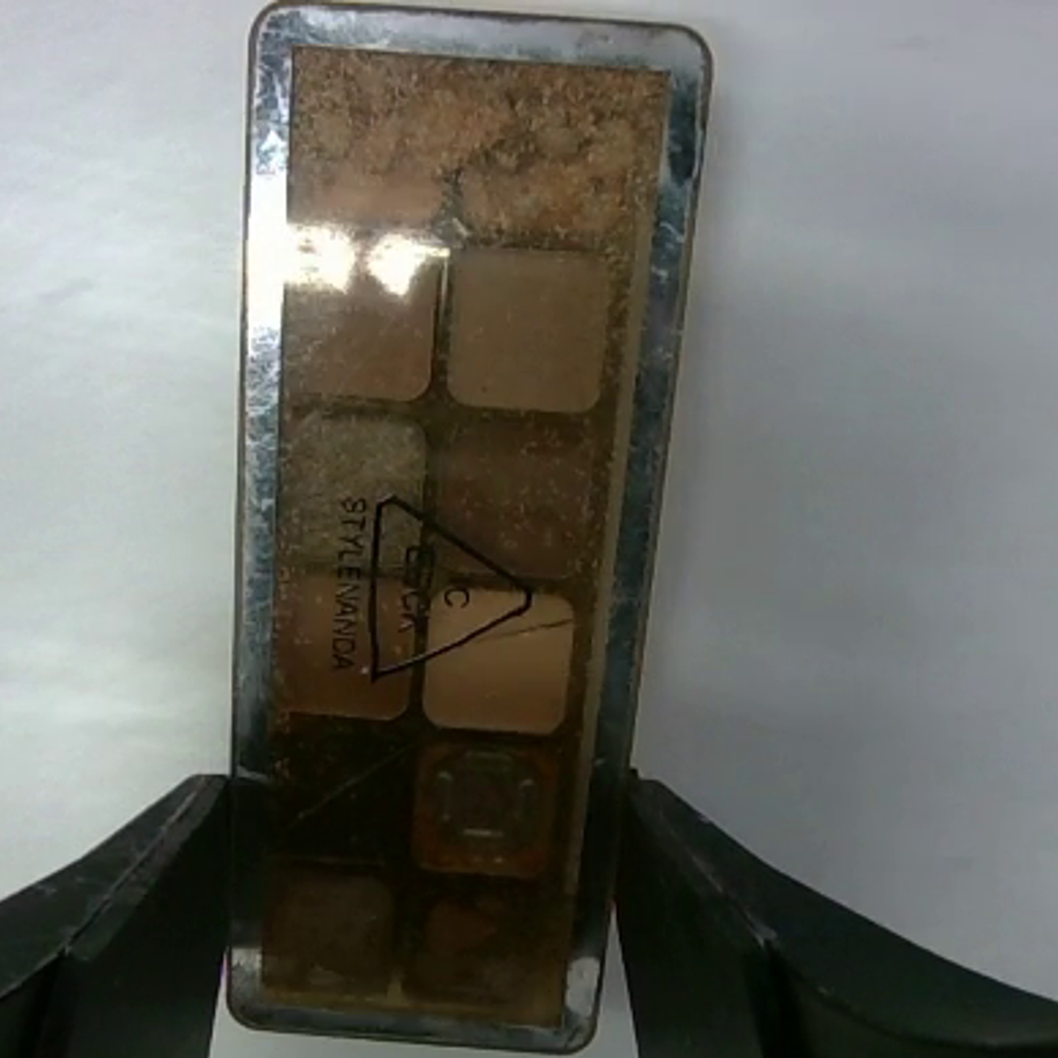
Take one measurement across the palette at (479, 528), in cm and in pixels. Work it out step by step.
Actual size ≈ 5.0 cm
Edge pixels: (243, 510), (650, 542)
Size in the image = √((650 − 243)² + (542 − 510)²) = 408 px
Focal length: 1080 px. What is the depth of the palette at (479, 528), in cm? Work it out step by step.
Depth = focal length × actual size / size in the image = 1080 × 5.0 / 408 = 13.2 cm
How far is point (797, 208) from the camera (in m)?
0.134
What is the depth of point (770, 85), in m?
0.131
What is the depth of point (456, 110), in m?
0.119
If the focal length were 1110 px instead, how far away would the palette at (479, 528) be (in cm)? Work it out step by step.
Depth = focal length × actual size / size in the image = 1110 × 5.0 / 408 = 13.6 cm
